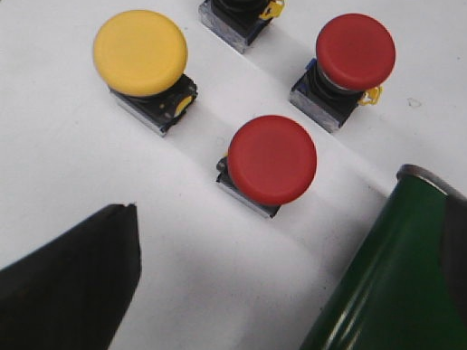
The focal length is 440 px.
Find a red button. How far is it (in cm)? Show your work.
Location: (272, 158)
Edges: (240, 128), (303, 191)
Span in the image = √((303 - 240)² + (191 - 128)²) = 89 px
Actual span ≈ 3.8 cm
Distance = focal length × actual span / span in the image = 440 × 3.8 / 89 = 18.8 cm
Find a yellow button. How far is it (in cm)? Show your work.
Location: (139, 52)
Edges: (93, 53), (186, 53)
Span in the image = 186 - 93 = 93 px
Actual span ≈ 3.7 cm
Distance = focal length × actual span / span in the image = 440 × 3.7 / 93 = 17.5 cm
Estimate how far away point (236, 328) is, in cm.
23.4
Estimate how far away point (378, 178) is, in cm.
27.1
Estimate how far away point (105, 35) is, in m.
0.187
